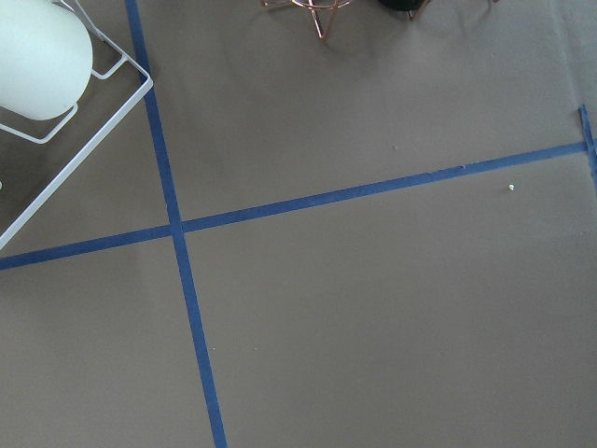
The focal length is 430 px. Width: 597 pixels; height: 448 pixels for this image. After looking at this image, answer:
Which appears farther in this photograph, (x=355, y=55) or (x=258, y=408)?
(x=355, y=55)

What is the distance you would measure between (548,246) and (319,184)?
8.94 inches

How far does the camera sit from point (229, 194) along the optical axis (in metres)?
0.384

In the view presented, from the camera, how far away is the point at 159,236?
1.231 ft

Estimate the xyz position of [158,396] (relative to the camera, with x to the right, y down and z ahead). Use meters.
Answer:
(-0.119, 0.144, 0.367)

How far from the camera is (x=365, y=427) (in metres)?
0.385

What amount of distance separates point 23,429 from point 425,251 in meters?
0.375

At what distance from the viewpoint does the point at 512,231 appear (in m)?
0.410

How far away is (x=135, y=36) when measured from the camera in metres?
0.383

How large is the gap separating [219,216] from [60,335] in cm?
16.5

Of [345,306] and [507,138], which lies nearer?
[345,306]

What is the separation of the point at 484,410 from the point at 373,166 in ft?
0.806

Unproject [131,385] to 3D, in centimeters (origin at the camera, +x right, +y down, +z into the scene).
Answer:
(-14.2, 13.4, 36.6)

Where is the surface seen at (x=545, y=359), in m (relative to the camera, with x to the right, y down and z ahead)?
(0.231, 0.125, 0.406)

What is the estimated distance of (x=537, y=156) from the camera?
1.368 feet

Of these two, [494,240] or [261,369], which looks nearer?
[261,369]

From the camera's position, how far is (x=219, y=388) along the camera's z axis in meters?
0.373

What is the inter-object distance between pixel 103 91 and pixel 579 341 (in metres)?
0.493

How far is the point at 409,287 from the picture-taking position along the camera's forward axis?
0.396 metres

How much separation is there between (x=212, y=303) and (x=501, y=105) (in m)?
0.329

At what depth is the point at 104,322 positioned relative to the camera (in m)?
0.366
